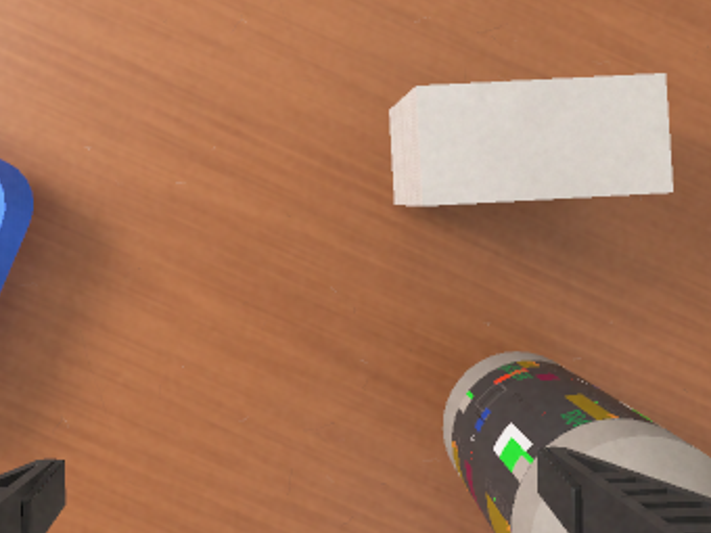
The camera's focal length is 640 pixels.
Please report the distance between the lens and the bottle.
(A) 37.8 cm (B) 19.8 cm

B

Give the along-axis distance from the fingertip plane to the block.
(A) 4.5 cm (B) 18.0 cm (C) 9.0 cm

C

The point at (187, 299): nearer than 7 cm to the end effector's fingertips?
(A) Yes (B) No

B

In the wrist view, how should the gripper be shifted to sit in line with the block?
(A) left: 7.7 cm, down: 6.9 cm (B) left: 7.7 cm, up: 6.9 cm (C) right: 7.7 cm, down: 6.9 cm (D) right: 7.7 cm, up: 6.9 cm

D

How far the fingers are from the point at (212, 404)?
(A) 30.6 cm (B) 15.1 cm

B

